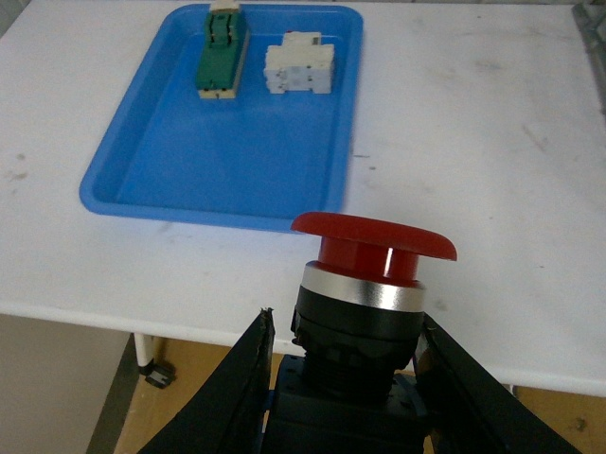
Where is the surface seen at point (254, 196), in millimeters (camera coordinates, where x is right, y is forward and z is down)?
(-51, 399, -38)

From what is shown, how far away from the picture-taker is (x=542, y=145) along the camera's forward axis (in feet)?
1.320

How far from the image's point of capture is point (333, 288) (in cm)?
8.0

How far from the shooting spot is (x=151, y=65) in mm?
472

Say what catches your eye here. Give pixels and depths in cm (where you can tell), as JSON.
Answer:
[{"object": "blue tray", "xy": [171, 189]}, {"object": "button", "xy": [369, 274], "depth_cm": 8.0}]

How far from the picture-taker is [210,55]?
18.24 inches

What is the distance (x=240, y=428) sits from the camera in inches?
2.65

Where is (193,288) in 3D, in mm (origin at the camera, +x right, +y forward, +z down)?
(-103, 358, 53)

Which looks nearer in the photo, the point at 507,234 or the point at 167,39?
the point at 507,234

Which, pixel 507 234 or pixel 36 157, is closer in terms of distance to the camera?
pixel 507 234

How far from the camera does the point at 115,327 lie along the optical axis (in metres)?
0.350

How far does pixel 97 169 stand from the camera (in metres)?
0.407

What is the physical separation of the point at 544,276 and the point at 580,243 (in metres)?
0.052

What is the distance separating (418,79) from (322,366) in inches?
18.06

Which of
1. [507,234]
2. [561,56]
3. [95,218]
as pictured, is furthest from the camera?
[561,56]

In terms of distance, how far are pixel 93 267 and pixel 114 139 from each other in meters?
0.148

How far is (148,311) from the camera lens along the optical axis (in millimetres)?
351

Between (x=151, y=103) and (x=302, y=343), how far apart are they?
1.535ft
